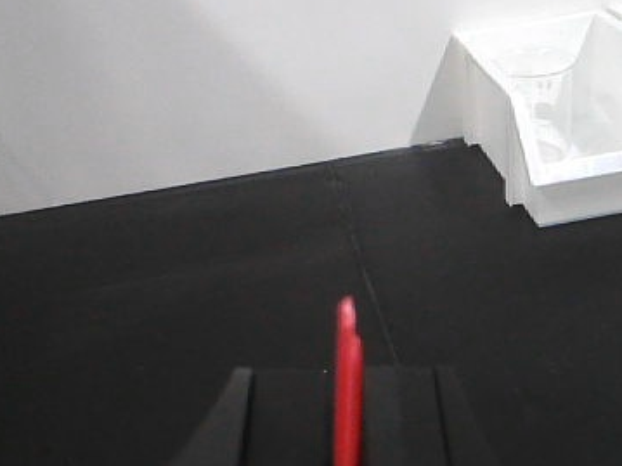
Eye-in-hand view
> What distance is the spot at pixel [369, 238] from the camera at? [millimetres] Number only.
738
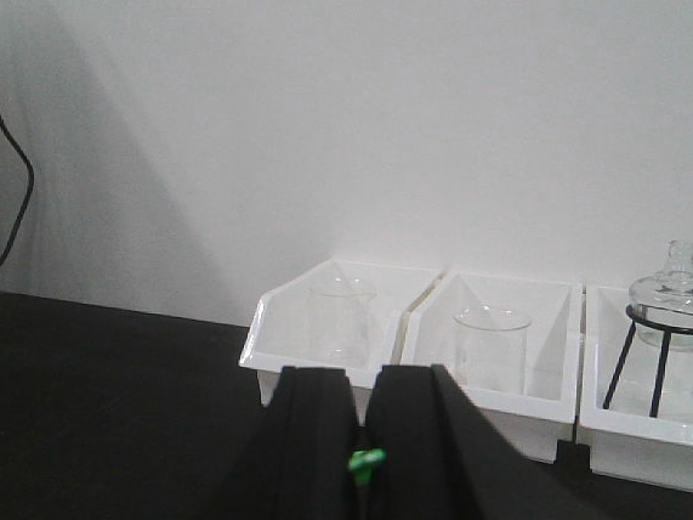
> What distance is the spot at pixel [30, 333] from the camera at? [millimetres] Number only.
840
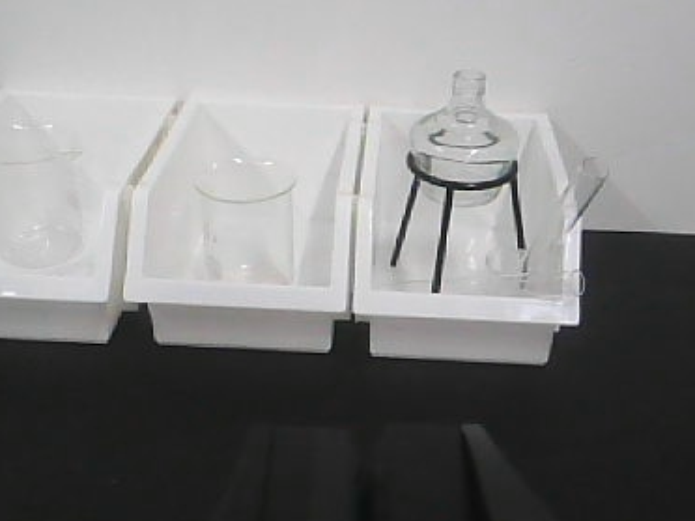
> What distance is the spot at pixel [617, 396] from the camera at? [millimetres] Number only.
635
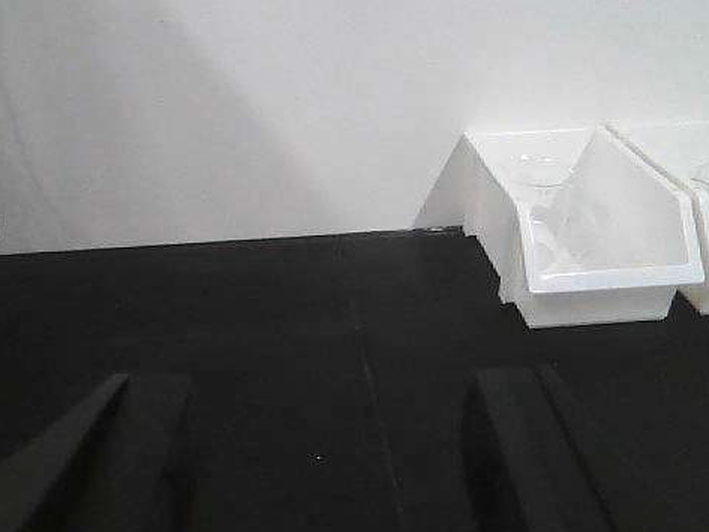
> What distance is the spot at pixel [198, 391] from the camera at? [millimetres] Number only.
605
